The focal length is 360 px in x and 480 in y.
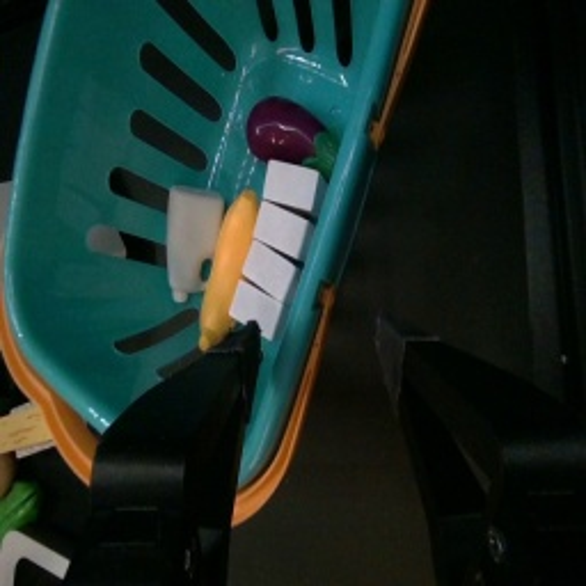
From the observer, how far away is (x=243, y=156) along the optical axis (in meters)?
0.285

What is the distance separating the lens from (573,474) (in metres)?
0.070

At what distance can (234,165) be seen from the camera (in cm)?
28.8

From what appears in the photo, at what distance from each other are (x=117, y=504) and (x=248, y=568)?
0.262m

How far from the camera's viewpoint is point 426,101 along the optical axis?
24.6 cm

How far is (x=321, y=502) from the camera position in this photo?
27.2 centimetres

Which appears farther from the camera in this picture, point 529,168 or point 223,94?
point 223,94

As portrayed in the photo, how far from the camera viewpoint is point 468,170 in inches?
9.39

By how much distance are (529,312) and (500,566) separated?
0.635 ft

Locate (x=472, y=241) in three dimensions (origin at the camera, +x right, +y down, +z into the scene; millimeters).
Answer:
(120, -26, 238)

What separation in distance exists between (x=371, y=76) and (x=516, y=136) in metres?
0.142

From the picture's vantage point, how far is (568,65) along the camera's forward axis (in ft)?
0.724

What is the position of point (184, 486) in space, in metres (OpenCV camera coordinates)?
(-0.021, 0.028, 0.070)

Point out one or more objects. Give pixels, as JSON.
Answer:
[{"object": "teal basket", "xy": [83, 284]}]

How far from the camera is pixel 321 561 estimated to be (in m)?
0.272

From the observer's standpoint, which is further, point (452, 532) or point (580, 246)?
point (580, 246)

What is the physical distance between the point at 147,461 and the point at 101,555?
0.014m

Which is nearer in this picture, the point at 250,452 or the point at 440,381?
the point at 440,381
